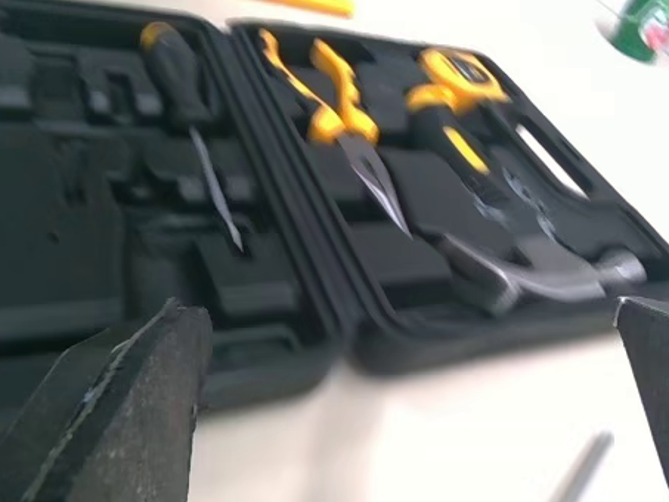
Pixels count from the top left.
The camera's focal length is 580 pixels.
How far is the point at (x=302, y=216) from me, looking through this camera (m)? 0.230 m
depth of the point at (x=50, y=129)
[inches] 9.9 in
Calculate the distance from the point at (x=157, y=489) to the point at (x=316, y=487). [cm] 11.0 cm
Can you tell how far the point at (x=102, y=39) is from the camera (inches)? 12.0 in
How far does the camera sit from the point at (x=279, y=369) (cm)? 17.5 cm
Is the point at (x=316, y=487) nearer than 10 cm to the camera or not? nope
